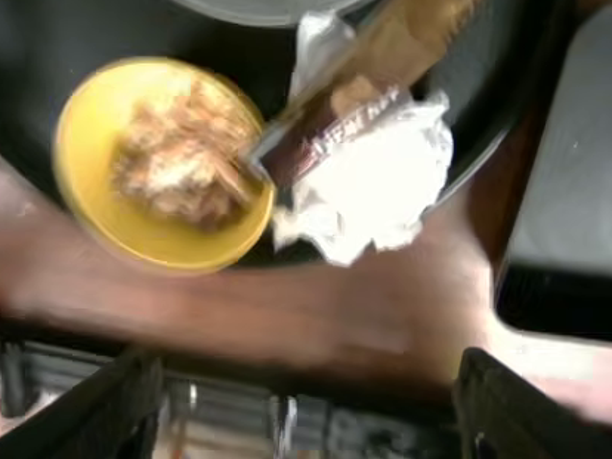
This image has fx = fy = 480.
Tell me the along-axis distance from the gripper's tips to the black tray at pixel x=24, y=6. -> approximately 22.2 cm
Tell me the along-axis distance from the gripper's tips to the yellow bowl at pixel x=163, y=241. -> approximately 17.9 cm
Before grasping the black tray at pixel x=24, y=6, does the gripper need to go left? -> yes
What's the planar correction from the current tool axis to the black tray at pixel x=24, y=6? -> left 16.4 cm and up 5.6 cm
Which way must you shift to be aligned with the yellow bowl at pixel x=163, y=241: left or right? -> left
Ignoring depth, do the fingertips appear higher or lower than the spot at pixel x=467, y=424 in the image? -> higher
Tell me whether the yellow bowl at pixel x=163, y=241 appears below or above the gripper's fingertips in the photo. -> above
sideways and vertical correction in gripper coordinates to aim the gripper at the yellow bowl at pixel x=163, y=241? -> left 8.6 cm and down 7.5 cm
